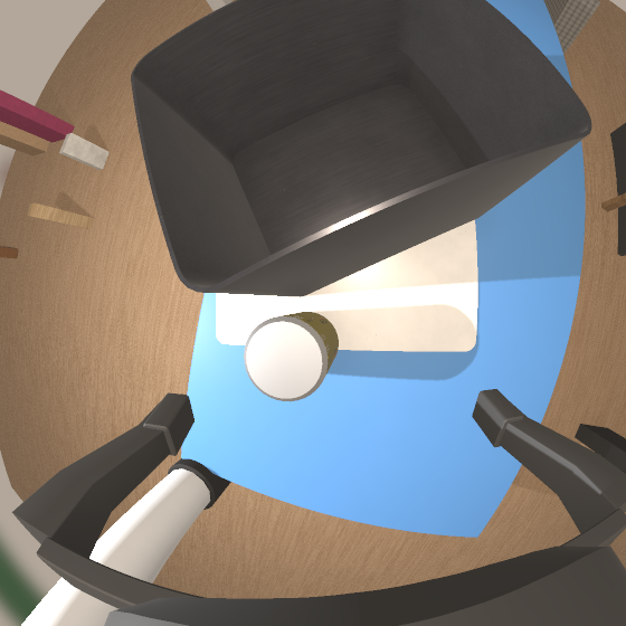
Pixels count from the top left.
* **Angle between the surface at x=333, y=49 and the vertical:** 0°
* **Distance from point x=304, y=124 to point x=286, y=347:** 0.29 m
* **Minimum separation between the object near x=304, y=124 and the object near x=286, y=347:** 0.02 m
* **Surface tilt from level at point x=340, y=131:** 0°
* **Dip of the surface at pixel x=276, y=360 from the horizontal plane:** 0°
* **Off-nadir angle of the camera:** 10°
